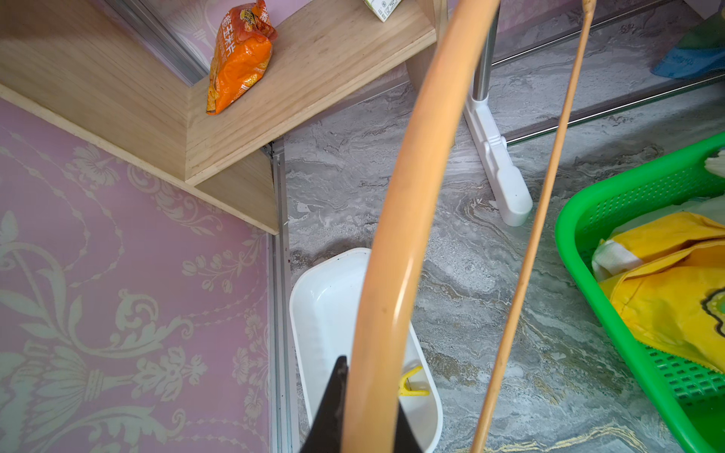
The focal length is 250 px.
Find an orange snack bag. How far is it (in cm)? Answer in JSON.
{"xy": [247, 33], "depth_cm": 31.7}
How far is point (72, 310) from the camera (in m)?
0.249
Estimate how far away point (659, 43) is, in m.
0.409
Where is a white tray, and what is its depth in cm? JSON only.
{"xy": [328, 288], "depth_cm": 43.8}
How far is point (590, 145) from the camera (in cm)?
39.0
